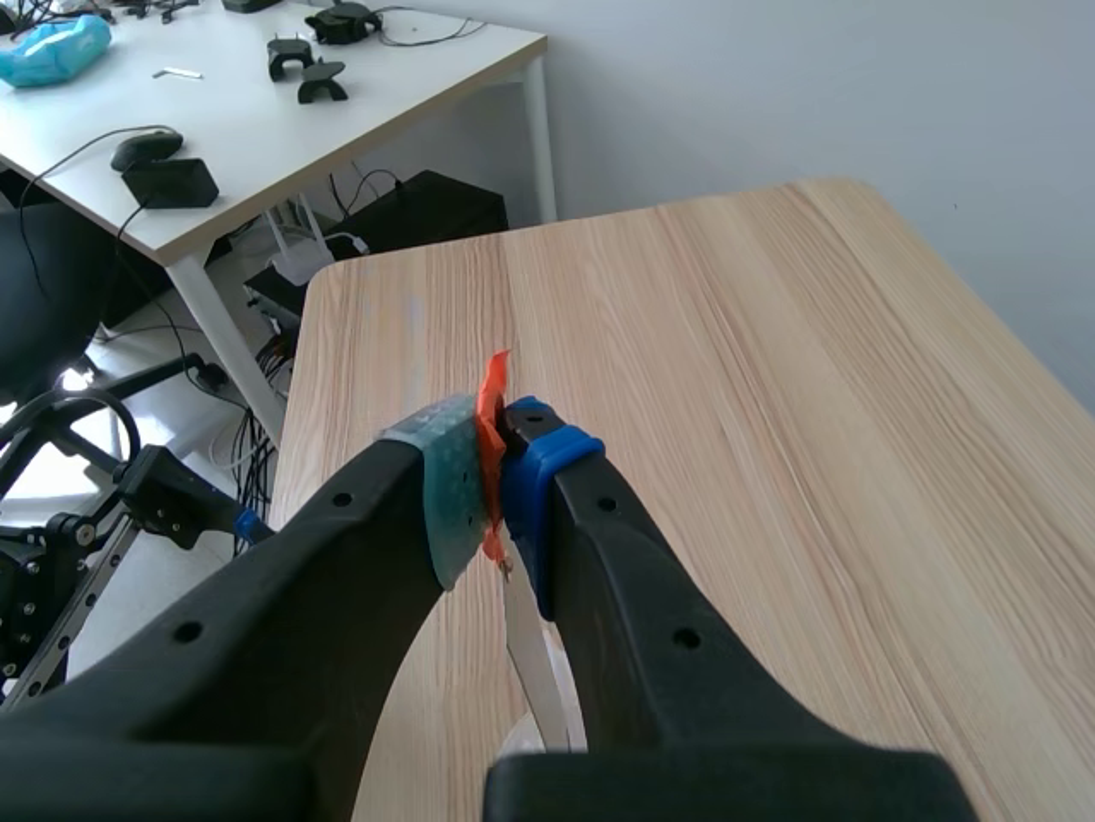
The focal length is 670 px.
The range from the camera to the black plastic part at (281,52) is 41.0 inches.
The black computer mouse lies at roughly 35.3 inches from the camera.
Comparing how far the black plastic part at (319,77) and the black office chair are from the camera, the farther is the black office chair.
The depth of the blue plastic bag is 44.4 inches.
